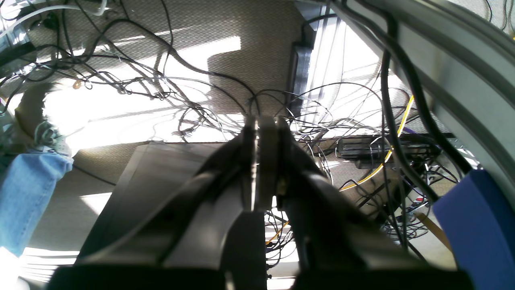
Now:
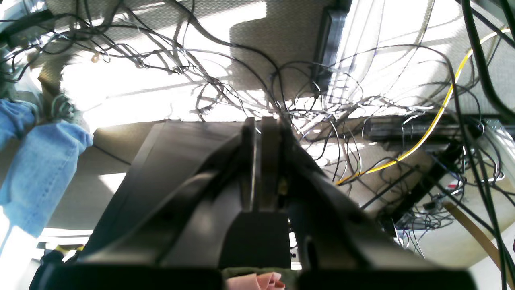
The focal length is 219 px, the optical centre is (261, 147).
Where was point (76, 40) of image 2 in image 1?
[58, 68]
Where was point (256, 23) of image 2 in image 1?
[232, 55]
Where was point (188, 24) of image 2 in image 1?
[168, 55]
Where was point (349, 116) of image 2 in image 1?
[323, 136]
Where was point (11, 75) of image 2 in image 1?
out of view
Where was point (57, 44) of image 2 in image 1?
[39, 72]
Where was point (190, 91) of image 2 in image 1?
[172, 115]
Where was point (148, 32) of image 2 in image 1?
[129, 61]
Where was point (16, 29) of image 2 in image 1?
[1, 62]
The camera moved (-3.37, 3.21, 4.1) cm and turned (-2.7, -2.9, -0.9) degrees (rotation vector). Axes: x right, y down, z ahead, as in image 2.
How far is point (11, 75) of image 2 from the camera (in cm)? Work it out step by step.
Match in image 1: out of view, so can't triangulate
Estimated depth ≈ 60.7 cm
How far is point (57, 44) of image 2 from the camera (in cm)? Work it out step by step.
Match in image 1: (39, 72)
Lens distortion: small
Without the rotation = (39, 72) rotated by (2.7, 2.9, 0.9) degrees = (58, 61)
Parallax in y = 61 − 44 = 17 px
Pixels from centre = 61 − 147 = -86 px
Depth = (focal length × move down − pixels from centre × move ahead) ÷ parallax = (219 × 3.21 − (-86) × 4.1) ÷ 17 = (702.99 − (-352.6)) ÷ 17 = 1055.59 ÷ 17 = 62.1 cm
